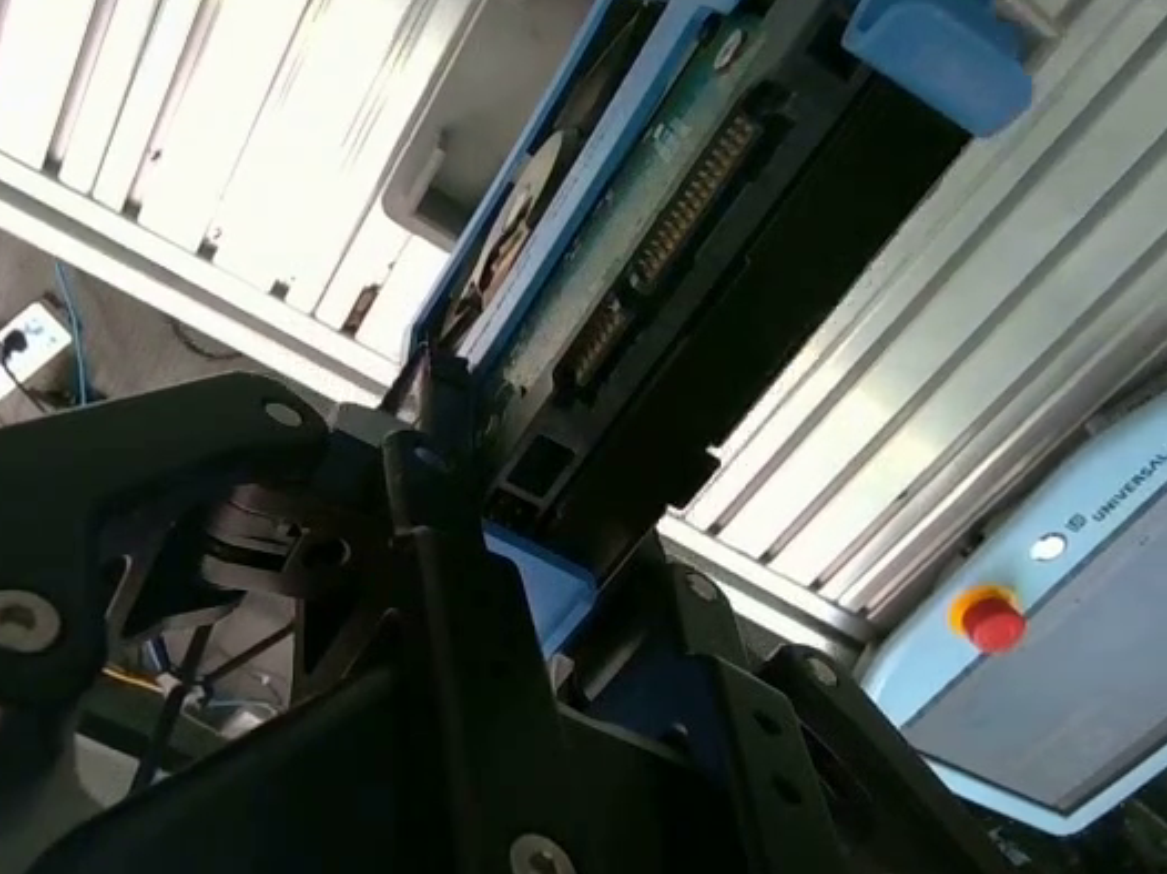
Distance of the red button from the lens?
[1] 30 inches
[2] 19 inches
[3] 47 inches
[2] 19 inches
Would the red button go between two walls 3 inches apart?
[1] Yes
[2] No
[1] Yes
